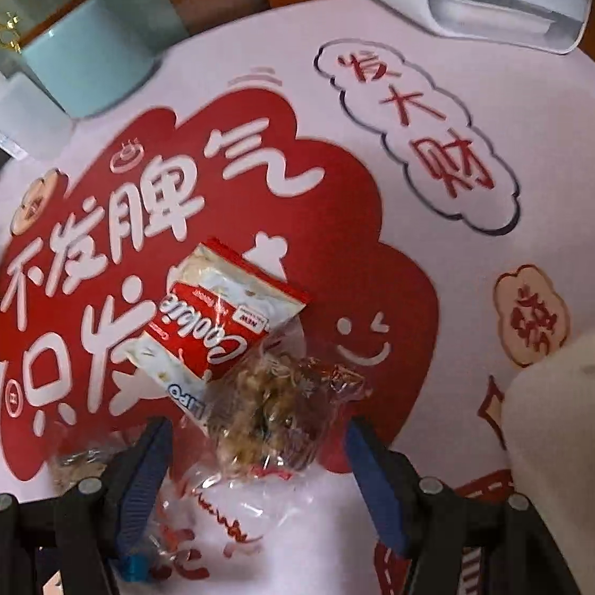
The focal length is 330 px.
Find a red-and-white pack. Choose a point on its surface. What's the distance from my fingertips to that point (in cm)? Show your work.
Where the fingertips would meet: pixel (261, 425), depth: about 12.9 cm
Red-and-white pack: pixel (221, 304), depth: about 14.6 cm
Forward = object depth - fingertip depth = 14.6 - 12.9 = 1.7 cm
Right of the fingertips: about -1.8 cm
Down from the fingertips: about -5.1 cm
Distance = sqrt(forward^2 + right^2 + down^2) = sqrt(1.7^2 + (-1.8)^2 + (-5.1)^2) = 5.7 cm
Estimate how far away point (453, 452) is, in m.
0.12
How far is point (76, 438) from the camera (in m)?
0.17
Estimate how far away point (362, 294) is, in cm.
14.6
